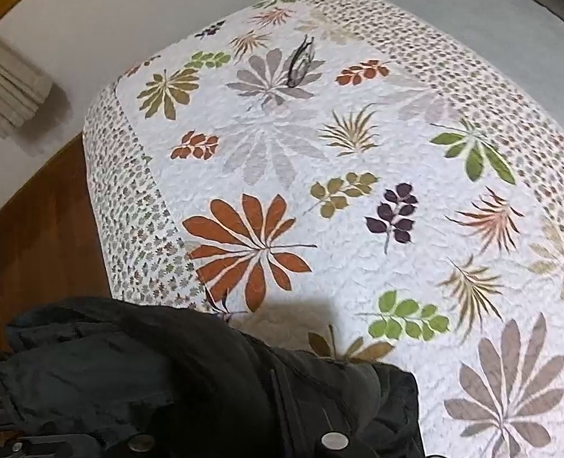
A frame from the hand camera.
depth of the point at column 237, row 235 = 457 mm.
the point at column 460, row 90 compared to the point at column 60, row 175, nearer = The point at column 460, row 90.
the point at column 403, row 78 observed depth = 530 mm.
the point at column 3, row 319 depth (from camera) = 1195 mm.
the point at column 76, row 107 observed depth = 1157 mm.
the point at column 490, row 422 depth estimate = 298 mm.
